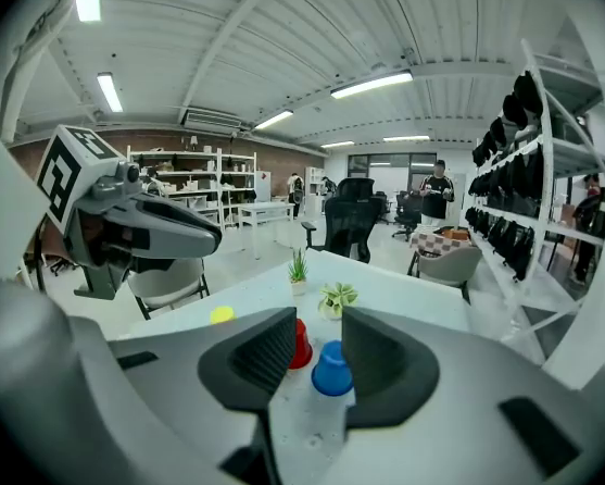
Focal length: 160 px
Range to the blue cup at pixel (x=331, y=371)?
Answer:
~0.20 metres
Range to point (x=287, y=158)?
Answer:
~5.02 metres
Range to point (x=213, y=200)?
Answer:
~3.70 metres
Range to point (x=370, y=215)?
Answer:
~1.19 metres
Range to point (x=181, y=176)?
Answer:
~3.20 metres
